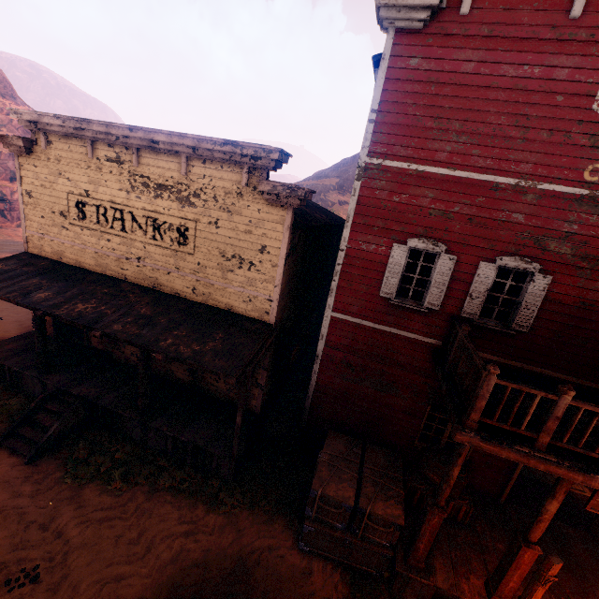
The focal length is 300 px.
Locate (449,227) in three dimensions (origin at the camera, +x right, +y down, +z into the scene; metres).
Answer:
(3.52, -1.68, 7.02)

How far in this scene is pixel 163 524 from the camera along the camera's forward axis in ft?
23.6

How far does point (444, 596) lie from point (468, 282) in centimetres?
694

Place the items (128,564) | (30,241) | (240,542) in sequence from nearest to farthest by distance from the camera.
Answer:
(128,564) → (240,542) → (30,241)

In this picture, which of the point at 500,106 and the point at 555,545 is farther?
the point at 555,545

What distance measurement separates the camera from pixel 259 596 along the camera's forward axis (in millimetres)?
6223

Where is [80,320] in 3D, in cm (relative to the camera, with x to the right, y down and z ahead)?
(-592, 57, 808)

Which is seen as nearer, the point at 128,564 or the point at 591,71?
the point at 591,71

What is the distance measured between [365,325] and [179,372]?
6.67 metres

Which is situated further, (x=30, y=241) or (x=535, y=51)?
(x=30, y=241)

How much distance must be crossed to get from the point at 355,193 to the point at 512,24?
4.20 metres

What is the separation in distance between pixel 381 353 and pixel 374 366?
0.44 metres

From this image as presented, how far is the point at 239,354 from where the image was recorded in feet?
25.1

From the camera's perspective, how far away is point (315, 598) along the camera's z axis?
6.36 meters

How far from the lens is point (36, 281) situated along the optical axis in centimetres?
952

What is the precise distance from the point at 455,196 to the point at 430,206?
54cm

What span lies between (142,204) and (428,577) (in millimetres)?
11850

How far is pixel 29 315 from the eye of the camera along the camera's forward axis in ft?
49.5

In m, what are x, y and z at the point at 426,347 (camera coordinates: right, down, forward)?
(3.34, 1.27, 7.89)

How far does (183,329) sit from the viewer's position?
8.20 metres

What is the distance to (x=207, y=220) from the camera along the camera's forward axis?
870cm

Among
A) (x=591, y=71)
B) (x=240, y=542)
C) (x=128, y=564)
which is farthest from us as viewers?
(x=240, y=542)

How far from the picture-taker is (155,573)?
628 centimetres
